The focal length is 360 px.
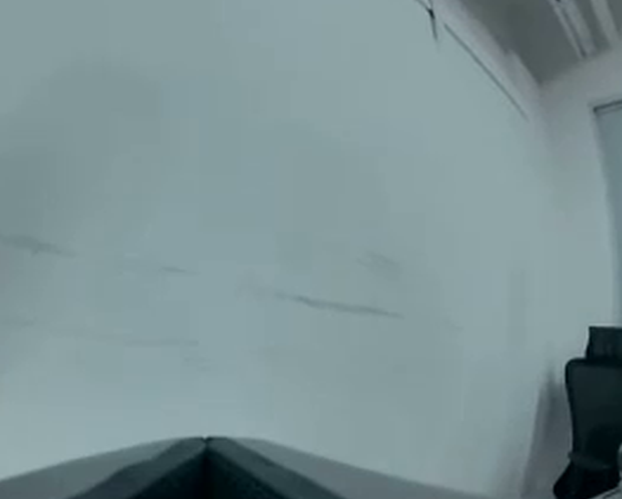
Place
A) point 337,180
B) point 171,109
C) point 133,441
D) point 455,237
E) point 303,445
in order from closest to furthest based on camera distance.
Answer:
1. point 133,441
2. point 171,109
3. point 303,445
4. point 337,180
5. point 455,237

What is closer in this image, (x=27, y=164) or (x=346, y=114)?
(x=27, y=164)

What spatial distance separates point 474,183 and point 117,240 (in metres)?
1.05

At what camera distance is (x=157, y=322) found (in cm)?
44.2

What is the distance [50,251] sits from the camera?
0.35m

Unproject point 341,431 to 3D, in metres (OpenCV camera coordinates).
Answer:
(0.074, 0.353, 0.668)

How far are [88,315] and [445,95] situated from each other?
112.1 centimetres

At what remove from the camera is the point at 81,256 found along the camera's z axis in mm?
380

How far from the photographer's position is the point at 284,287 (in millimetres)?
595

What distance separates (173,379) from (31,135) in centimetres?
38.5

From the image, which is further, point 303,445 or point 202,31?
point 303,445

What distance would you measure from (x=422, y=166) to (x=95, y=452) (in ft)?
3.00

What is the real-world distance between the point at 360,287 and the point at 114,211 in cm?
48.4

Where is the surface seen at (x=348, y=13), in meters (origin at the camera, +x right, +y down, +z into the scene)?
(0.118, -0.567, 0.808)

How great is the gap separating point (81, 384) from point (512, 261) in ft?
4.54

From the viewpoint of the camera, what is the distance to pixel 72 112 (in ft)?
1.25

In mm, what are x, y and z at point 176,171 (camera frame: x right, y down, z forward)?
(-188, -115, 480)

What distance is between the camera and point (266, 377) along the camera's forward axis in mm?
557

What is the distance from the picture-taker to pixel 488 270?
1.14 meters

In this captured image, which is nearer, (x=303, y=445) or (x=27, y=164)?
(x=27, y=164)

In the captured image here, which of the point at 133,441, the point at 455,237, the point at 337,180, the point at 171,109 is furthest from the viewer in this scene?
the point at 455,237

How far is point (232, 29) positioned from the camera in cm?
57.4

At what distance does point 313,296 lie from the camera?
0.64 metres
